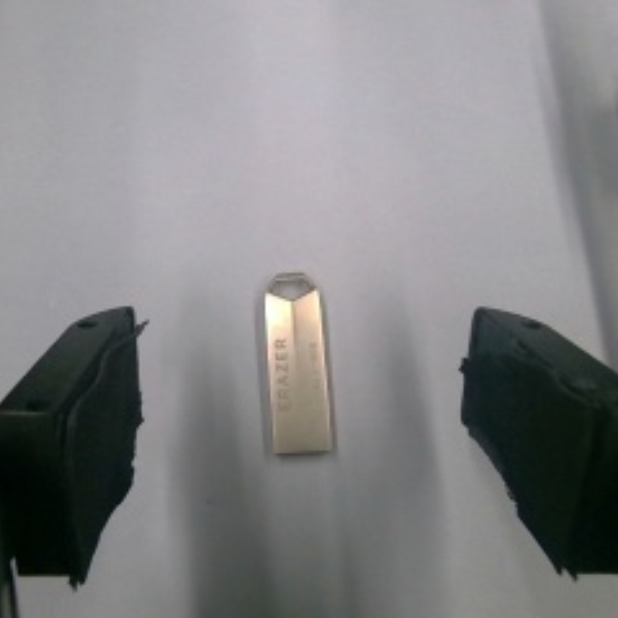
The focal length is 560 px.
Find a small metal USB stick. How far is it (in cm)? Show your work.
Location: (299, 364)
Edge pixels: (289, 273), (303, 453)
Apparent span = sqrt((303 - 289)**2 + (453 - 273)**2) = 181 px
Actual span ~ 3.8 cm
Distance = focal length * actual span / apparent span = 560 * 3.8 / 181 = 11.8 cm
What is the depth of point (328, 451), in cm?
11.7
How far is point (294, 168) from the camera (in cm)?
12.9
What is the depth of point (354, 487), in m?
0.12
